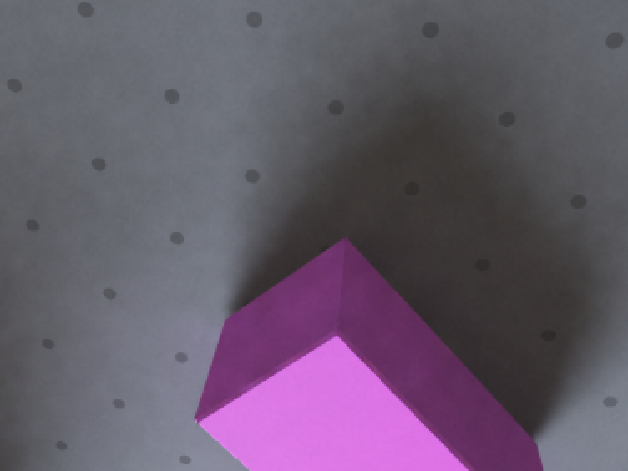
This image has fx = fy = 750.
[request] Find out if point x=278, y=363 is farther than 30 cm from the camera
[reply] Nope
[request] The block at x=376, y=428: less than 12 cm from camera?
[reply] Nope
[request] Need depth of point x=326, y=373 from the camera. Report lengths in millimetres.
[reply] About 152 mm.
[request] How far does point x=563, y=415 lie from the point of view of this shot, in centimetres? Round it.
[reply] It's roughly 20 cm from the lens.
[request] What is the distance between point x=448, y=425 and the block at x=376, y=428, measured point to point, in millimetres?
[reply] roughly 17 mm
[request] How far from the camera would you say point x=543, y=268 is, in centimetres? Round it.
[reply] Around 18 cm.
